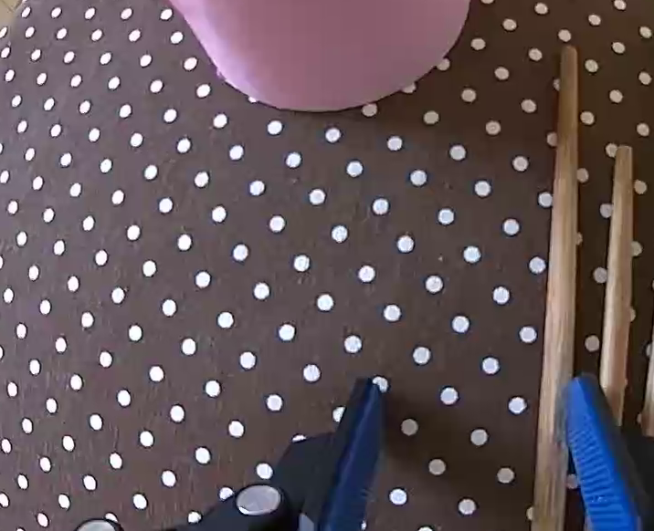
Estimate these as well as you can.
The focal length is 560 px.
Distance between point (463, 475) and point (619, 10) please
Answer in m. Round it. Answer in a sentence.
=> I'd say 0.14m.
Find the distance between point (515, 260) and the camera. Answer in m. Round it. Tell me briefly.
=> Close to 0.13m.
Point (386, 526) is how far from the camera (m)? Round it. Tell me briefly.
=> Around 0.13m.
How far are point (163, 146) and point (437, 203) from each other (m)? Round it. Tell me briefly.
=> Around 0.08m.
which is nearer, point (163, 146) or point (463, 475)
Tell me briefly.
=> Point (463, 475).
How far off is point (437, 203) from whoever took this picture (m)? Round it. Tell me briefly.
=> 0.14m.
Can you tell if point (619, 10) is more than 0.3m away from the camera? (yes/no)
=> No
